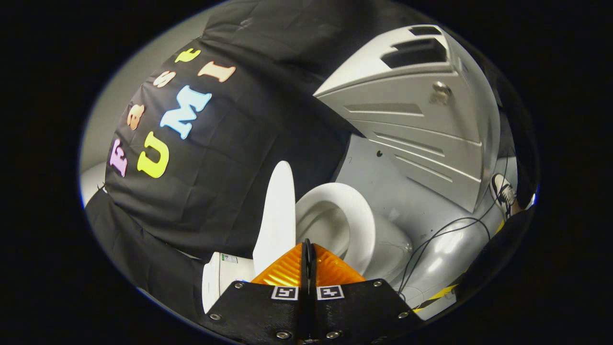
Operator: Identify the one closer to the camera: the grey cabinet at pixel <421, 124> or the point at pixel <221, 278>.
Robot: the grey cabinet
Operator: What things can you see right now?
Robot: Toilet, pale cabinet, black cloth, colourful letters, cables, gripper fingers
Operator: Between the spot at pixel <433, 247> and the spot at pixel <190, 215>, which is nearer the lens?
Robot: the spot at pixel <433, 247>
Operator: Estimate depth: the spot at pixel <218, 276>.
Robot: 32.6 cm
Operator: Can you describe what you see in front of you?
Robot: A fisheye view past my orange gripper fingers shows a white toilet on a grey floor, a pale panelled cabinet, and a black cloth with colourful letters on it.
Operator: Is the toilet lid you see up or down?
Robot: Up
